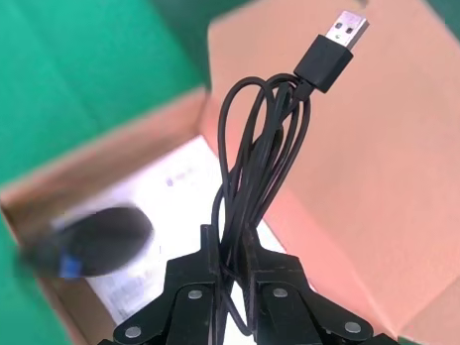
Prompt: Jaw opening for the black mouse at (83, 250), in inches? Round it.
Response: approximately 2 inches

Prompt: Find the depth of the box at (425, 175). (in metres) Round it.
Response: approximately 0.36 metres

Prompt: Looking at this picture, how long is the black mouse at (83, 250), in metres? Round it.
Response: approximately 0.09 metres

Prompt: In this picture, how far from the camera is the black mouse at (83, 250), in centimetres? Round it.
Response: approximately 33 centimetres

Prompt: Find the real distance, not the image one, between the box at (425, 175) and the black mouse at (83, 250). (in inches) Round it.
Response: approximately 11 inches

